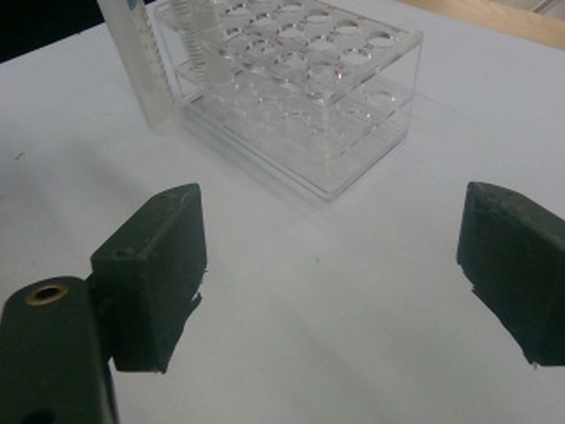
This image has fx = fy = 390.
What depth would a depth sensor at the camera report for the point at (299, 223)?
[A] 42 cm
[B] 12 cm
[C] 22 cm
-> C
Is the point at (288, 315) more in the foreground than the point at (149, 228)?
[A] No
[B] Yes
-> A
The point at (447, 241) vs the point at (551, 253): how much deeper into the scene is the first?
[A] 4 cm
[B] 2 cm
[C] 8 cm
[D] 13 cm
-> D
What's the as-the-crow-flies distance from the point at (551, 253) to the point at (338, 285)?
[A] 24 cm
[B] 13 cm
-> B
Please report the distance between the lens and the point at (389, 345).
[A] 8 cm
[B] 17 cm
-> B
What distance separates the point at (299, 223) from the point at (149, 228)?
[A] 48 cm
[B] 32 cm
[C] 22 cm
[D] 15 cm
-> D
